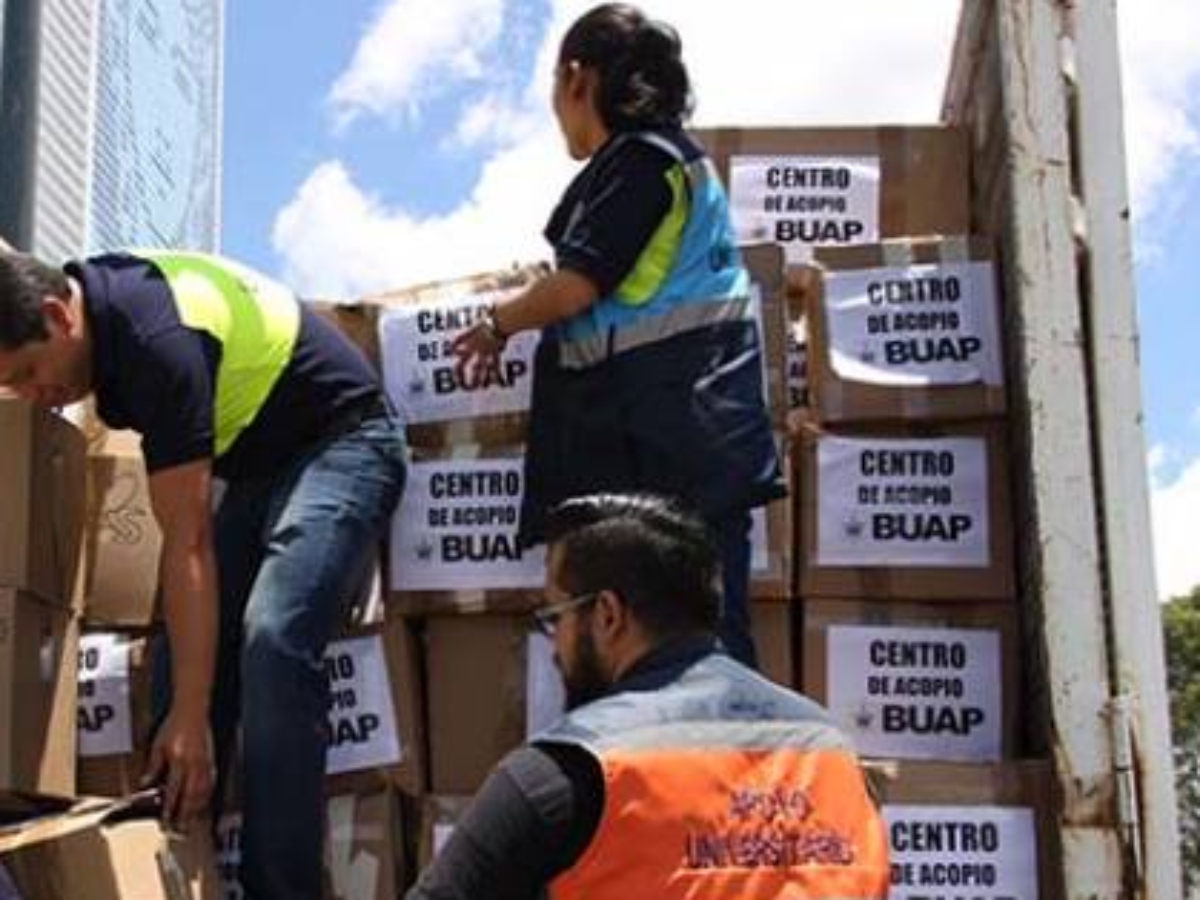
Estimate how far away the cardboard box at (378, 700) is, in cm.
322.7
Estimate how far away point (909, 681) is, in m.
3.115
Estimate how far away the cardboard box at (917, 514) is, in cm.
319.9
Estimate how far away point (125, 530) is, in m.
3.549
